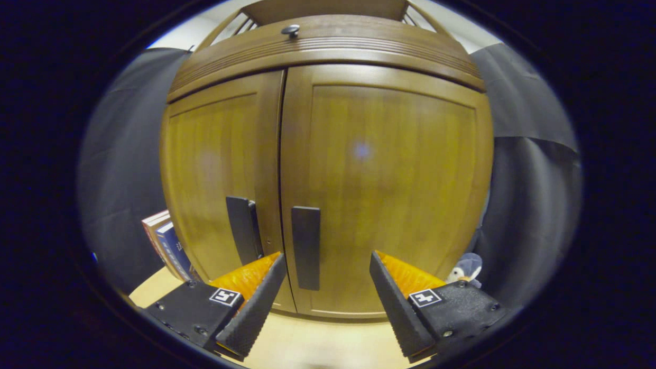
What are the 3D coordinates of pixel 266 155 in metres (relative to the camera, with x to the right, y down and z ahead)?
(-0.073, -0.039, 0.190)

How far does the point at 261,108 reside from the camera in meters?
0.18

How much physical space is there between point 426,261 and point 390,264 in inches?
5.64

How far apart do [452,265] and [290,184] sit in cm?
29.5

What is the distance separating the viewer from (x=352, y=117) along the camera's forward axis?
0.552ft

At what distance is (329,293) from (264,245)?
155 mm

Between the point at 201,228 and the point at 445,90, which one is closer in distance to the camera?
the point at 445,90

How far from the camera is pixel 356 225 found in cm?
19.8

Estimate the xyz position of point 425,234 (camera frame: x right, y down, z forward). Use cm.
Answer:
(13.0, 7.5, 18.9)

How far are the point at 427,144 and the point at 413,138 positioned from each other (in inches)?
0.80

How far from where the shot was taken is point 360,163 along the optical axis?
0.18 metres

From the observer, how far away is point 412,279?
0.288 ft

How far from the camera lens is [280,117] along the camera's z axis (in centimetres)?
17.9

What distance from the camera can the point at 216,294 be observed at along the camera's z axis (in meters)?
0.06

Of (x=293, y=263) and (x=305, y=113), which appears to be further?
(x=293, y=263)

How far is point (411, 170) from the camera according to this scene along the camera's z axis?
0.17m

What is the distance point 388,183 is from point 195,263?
0.46 metres

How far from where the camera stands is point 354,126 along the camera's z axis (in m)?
0.17

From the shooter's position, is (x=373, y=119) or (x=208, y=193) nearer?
(x=373, y=119)

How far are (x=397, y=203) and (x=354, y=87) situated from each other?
15.9 cm

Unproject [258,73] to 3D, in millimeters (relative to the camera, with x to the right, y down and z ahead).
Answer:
(-94, -173, 169)
